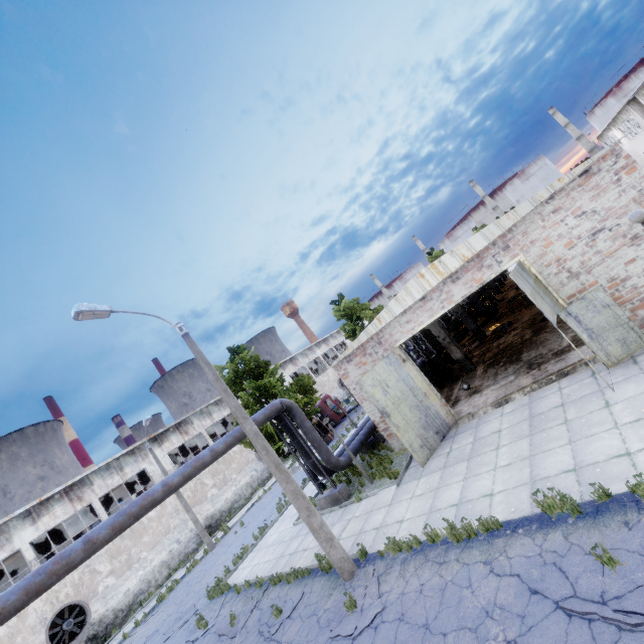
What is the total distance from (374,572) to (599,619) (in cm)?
538

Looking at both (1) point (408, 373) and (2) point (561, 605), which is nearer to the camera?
(2) point (561, 605)

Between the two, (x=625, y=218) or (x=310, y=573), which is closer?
(x=625, y=218)

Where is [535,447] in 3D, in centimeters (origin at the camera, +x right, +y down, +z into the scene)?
(563, 330, 848)

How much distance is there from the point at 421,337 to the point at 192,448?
37.1 m

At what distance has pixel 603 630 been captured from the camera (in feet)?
13.8

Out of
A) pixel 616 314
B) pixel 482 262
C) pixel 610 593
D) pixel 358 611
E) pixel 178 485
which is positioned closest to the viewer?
pixel 610 593

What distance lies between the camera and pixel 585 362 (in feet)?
34.2

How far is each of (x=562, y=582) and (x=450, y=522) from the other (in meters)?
2.63

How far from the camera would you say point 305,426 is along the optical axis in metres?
15.1

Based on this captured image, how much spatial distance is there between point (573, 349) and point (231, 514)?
1137 inches

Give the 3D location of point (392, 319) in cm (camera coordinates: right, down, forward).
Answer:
(299, -11, 1358)

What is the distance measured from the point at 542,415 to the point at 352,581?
721 cm

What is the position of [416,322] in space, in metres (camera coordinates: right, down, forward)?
(3.83, 0.02, 13.09)

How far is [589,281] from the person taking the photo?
9.91 m

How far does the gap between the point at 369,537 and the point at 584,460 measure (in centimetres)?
645

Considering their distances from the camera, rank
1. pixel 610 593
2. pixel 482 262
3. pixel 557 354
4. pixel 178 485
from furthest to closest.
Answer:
pixel 557 354
pixel 482 262
pixel 178 485
pixel 610 593

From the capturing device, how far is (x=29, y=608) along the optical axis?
1928 cm

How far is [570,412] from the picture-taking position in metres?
8.82

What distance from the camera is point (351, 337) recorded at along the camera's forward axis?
97.3 ft

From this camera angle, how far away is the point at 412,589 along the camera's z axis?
707cm

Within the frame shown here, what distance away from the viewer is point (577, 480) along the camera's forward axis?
663 centimetres

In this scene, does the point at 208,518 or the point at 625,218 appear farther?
the point at 208,518
